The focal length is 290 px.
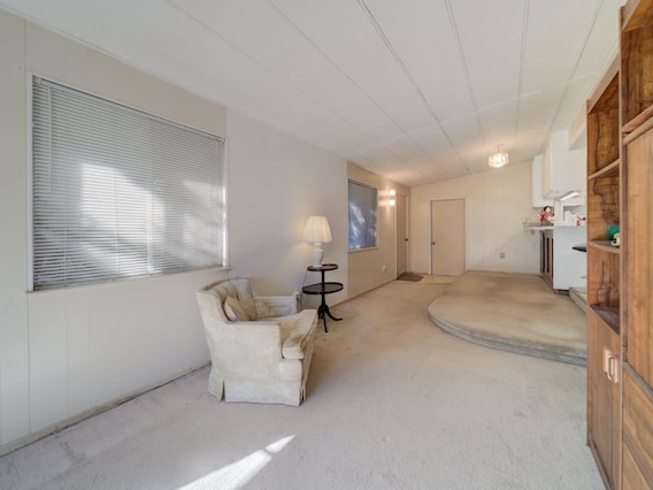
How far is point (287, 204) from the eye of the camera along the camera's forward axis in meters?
3.56

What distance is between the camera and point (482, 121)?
12.2 feet

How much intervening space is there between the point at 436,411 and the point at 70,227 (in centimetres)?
272

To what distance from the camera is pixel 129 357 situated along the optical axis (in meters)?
2.12

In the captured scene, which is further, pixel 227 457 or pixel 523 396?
pixel 523 396

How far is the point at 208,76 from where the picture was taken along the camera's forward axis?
2244 millimetres

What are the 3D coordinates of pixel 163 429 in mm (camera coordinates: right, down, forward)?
(-1019, 1156, 1785)

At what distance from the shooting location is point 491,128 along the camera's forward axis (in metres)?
4.02

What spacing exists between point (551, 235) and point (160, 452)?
20.5 ft

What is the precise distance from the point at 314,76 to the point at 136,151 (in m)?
1.51

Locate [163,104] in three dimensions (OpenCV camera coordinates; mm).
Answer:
(-1323, -1145, 2317)

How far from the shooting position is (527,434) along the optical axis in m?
1.70

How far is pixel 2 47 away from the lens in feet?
5.19

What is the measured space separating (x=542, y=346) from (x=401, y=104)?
8.93 ft

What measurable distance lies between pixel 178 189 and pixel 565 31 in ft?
10.5

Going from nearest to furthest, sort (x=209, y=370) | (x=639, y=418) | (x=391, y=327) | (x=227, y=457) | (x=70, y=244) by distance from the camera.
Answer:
1. (x=639, y=418)
2. (x=227, y=457)
3. (x=70, y=244)
4. (x=209, y=370)
5. (x=391, y=327)

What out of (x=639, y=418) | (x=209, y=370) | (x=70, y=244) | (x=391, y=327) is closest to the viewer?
(x=639, y=418)

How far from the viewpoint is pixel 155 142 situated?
2.30 m

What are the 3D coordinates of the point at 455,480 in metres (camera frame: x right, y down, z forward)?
(0.63, 1.14, 1.38)

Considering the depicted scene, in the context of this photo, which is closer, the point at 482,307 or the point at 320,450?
the point at 320,450

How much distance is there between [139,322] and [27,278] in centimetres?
72

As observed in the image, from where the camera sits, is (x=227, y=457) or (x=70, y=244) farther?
(x=70, y=244)

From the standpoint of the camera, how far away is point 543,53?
7.60 ft
